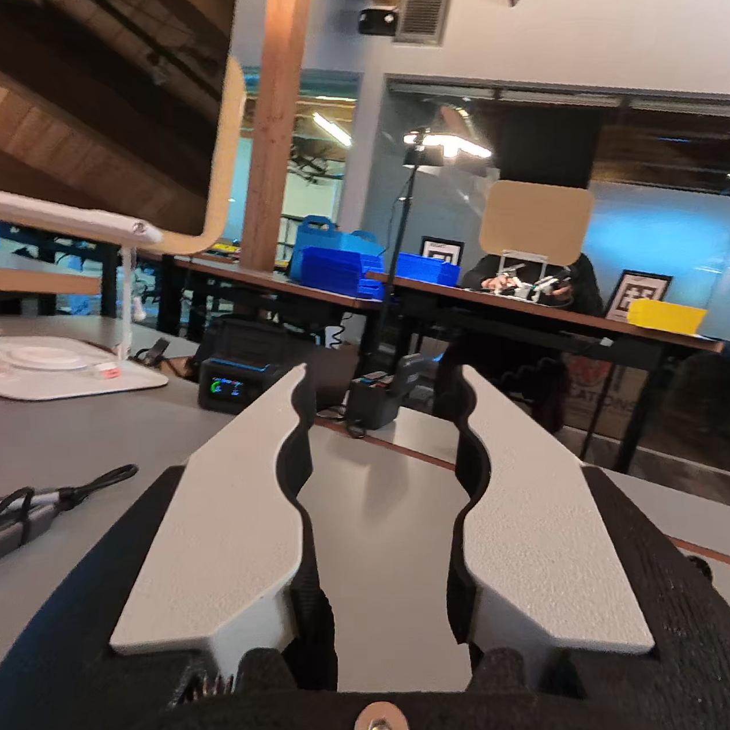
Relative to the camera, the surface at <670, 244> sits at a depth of 3.310 metres.
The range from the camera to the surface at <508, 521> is 0.077 metres.
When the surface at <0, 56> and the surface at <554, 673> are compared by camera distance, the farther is the surface at <0, 56>.
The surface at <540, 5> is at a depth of 3.482 metres.
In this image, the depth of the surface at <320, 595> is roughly 0.233 metres.
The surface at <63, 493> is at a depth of 0.269 metres.
